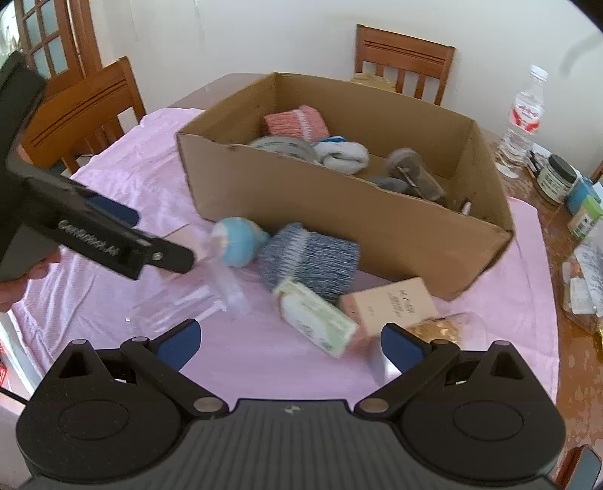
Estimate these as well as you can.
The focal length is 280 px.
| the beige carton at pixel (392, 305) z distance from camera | 0.216 metres |
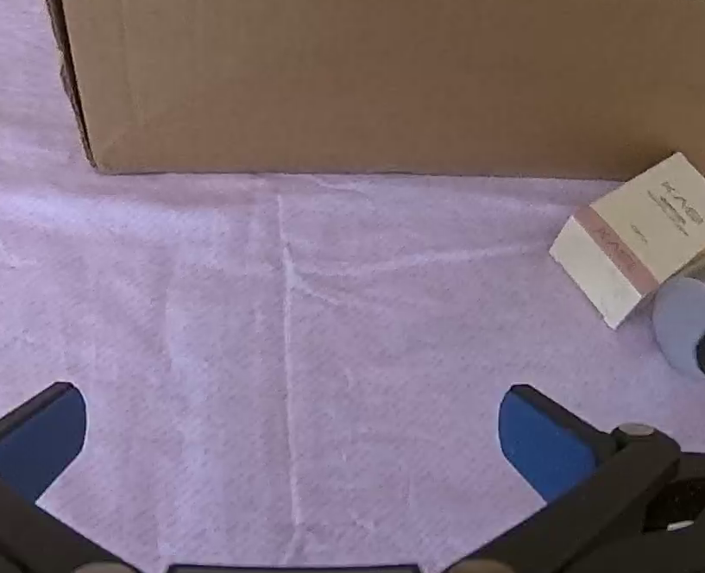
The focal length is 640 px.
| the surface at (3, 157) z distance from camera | 0.222 metres |
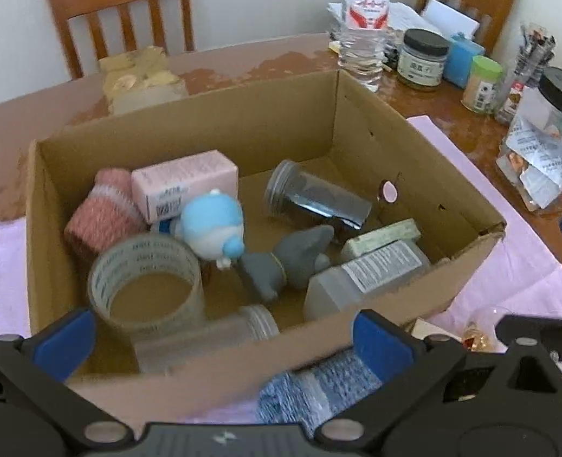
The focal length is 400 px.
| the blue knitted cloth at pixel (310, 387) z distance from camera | 0.224 metres |
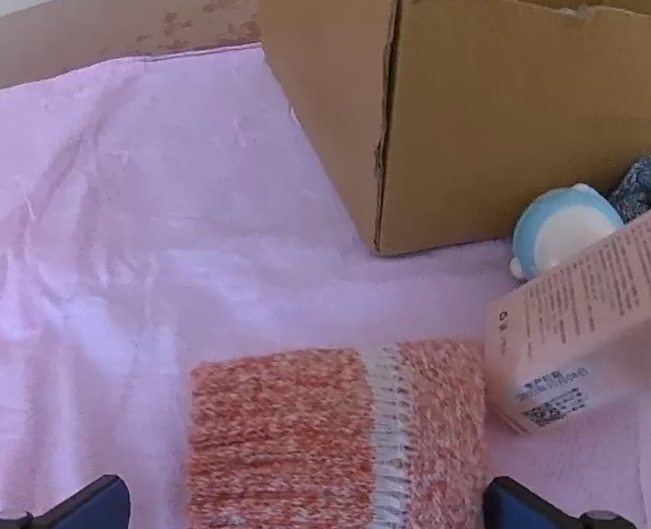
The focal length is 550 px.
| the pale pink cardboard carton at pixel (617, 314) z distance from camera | 0.127 metres |
